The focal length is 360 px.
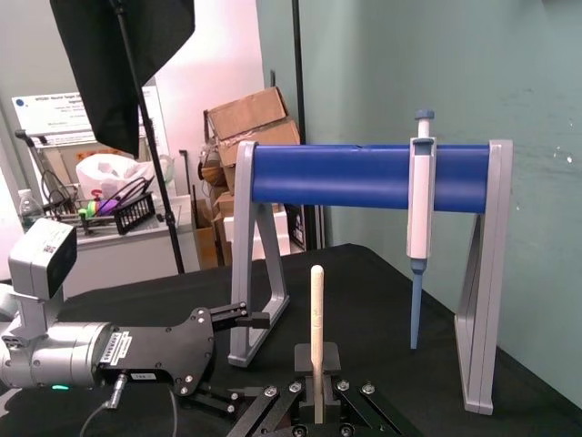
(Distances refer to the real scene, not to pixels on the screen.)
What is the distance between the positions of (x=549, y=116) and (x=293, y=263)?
21.35 inches

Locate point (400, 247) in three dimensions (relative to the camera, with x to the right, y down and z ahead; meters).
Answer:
(0.346, 0.075, 1.170)

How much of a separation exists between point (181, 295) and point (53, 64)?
7.897 ft

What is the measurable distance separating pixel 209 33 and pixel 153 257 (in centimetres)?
185.6

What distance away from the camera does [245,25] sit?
2450mm

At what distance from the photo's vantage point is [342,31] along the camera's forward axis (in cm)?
131.5

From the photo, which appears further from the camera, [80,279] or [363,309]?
[80,279]

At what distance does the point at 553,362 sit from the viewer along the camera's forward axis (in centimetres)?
70.2

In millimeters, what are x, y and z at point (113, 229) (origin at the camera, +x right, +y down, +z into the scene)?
(-599, 18, 1177)

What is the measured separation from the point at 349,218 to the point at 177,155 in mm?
1565

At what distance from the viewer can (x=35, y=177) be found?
95.23 inches

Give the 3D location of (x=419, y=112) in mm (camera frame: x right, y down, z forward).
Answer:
(124, -111, 353)

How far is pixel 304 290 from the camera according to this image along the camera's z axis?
25.05 inches

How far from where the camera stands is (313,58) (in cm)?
162.2

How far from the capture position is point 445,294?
0.985 metres

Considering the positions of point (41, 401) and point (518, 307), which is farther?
point (518, 307)

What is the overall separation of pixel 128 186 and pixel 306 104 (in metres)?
0.997

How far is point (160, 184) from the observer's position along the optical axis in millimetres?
1098

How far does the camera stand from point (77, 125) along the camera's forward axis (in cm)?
240.5

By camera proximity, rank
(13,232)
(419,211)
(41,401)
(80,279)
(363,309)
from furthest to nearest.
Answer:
(13,232)
(80,279)
(363,309)
(41,401)
(419,211)

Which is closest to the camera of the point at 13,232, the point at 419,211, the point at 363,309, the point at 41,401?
the point at 419,211

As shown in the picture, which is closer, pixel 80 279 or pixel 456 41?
pixel 456 41

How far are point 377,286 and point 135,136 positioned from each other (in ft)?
2.965
